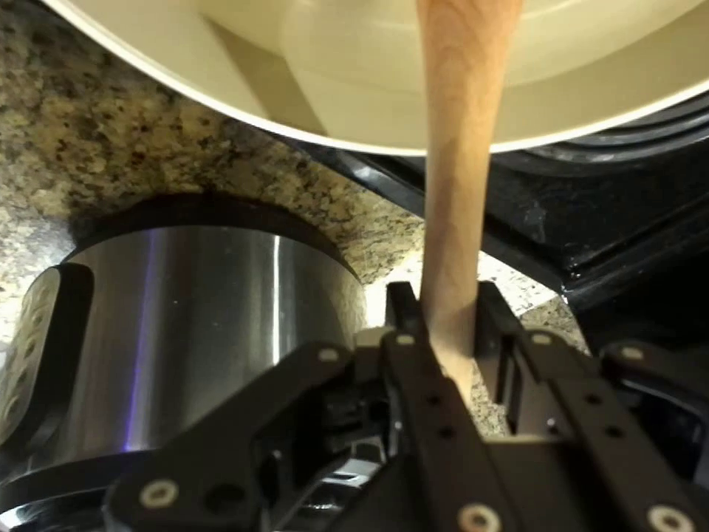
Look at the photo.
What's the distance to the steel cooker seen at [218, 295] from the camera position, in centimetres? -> Approximately 30.7 centimetres.
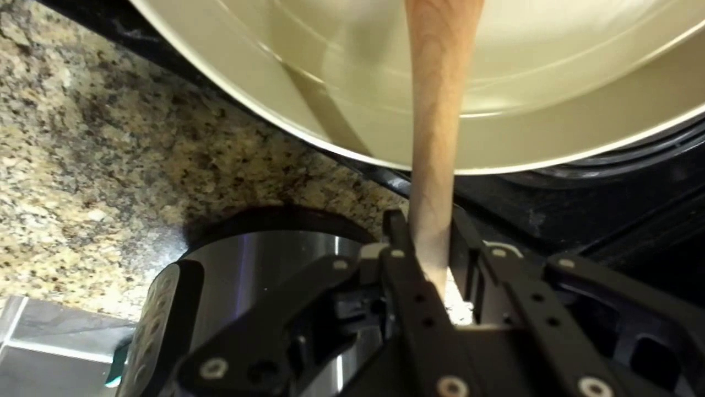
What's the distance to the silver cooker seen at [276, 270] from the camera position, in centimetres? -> Approximately 30.5 centimetres.
